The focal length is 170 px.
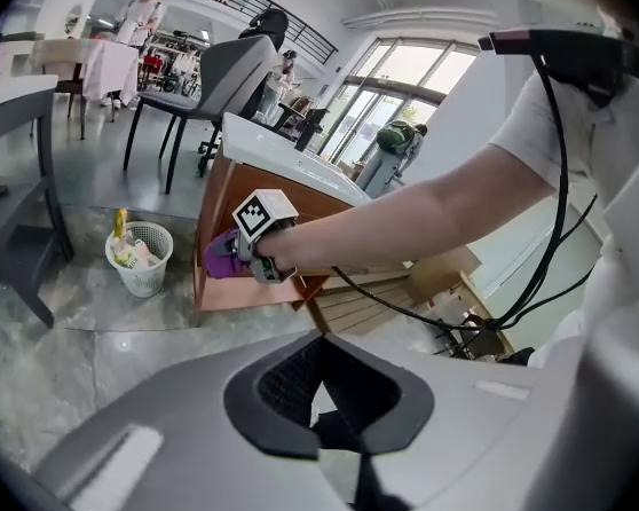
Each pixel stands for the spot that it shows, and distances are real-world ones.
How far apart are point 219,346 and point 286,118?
1442 millimetres

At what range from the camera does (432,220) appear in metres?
0.197

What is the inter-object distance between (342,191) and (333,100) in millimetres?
5816

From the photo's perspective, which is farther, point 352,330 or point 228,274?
point 352,330

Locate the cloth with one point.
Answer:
(222, 256)

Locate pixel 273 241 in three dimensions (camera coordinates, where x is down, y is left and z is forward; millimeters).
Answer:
(-24, 77, 282)

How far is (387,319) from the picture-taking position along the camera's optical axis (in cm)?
143.3

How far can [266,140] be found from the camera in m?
0.487

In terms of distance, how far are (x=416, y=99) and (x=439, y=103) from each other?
545 mm

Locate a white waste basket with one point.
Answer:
(136, 258)

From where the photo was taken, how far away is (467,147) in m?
1.845

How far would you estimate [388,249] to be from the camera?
0.229m

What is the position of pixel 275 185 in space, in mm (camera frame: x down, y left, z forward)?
(-156, 98, 361)

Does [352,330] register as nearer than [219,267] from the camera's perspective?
No

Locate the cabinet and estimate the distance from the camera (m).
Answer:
(229, 187), 0.313 m

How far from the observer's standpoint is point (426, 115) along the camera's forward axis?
8.417ft

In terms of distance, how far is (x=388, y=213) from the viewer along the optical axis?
0.712ft

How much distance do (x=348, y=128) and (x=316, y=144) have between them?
1114mm

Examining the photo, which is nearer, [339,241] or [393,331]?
[339,241]

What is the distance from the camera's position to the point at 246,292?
32.46 inches
